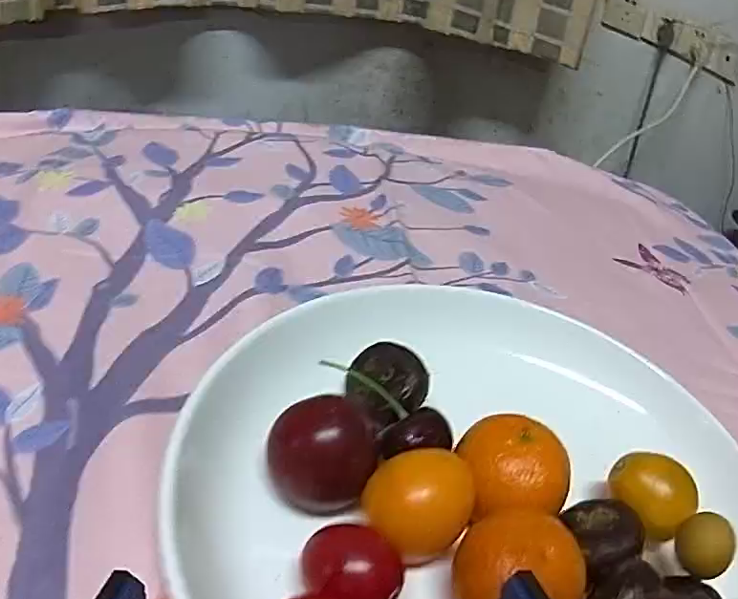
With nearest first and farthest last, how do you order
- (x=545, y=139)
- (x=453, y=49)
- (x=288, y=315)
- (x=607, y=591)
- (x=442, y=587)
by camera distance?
1. (x=607, y=591)
2. (x=442, y=587)
3. (x=288, y=315)
4. (x=453, y=49)
5. (x=545, y=139)

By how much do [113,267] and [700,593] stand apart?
1.082ft

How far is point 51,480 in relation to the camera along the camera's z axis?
19.1 cm

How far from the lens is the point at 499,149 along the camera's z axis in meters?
0.592

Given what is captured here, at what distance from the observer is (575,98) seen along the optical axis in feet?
3.288

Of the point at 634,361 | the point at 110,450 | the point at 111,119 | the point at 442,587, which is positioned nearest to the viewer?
the point at 442,587

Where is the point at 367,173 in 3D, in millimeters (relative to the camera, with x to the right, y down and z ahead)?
(0, -101, 463)

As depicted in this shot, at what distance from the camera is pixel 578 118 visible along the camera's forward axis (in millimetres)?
1023

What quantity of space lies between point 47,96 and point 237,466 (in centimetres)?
90.9

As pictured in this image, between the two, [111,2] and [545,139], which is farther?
[545,139]

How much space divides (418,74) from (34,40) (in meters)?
0.632

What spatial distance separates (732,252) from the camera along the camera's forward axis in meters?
0.538

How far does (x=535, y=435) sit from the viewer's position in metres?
0.201

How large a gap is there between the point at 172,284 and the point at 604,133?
3.194 ft

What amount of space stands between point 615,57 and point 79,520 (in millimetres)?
1104

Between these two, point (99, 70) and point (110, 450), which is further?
point (99, 70)

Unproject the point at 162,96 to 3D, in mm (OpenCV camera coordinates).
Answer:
(-325, -351, 893)

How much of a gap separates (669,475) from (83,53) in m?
0.970

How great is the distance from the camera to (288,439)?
7.37 inches

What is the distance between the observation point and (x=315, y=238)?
0.366m

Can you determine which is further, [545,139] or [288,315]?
[545,139]

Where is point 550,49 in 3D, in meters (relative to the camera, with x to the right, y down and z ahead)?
(0.278, -0.397, 0.823)

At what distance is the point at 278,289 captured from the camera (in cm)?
31.7
